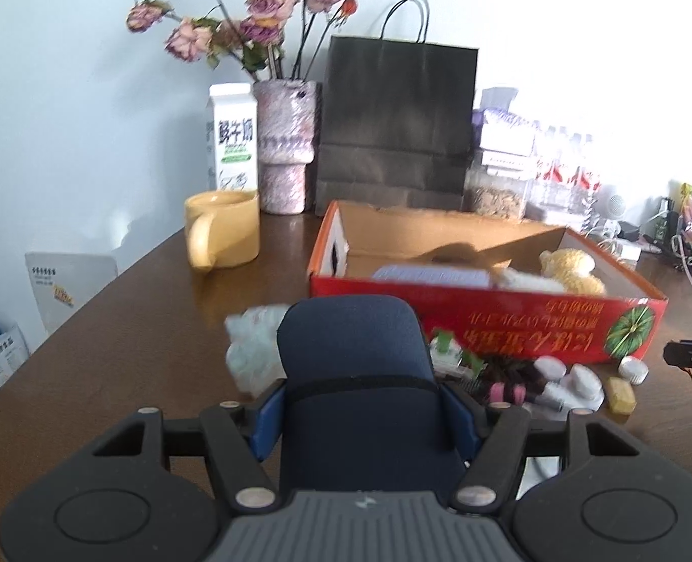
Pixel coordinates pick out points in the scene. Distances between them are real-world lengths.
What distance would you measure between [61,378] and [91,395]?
0.045 meters

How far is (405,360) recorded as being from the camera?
0.430 ft

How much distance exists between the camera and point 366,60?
55.6cm

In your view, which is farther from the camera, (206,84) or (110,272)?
(110,272)

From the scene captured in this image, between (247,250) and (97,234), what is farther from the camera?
(97,234)

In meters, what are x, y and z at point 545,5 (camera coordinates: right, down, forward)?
(0.395, -0.574, 0.535)

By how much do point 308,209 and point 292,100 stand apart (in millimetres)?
206

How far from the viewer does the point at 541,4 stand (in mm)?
535

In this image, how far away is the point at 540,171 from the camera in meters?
0.647

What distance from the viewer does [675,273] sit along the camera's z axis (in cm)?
55.1

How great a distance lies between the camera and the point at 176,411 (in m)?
0.228

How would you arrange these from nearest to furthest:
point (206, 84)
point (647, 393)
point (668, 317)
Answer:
point (647, 393)
point (668, 317)
point (206, 84)

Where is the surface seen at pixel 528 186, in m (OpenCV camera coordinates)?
(0.351, -0.187, 0.655)

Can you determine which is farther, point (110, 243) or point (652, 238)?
point (110, 243)

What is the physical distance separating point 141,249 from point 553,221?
0.918 metres

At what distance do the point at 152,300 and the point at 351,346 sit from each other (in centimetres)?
30.9

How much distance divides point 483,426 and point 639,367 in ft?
0.969

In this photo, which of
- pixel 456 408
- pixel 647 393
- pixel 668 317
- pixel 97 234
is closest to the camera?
pixel 456 408

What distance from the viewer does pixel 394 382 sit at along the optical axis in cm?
12.4

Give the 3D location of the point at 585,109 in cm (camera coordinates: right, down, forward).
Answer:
(49.9, -37.3, 61.9)

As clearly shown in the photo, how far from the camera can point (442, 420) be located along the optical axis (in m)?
0.117

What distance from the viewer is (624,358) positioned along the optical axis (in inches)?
10.95

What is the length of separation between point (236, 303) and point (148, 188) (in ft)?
1.951
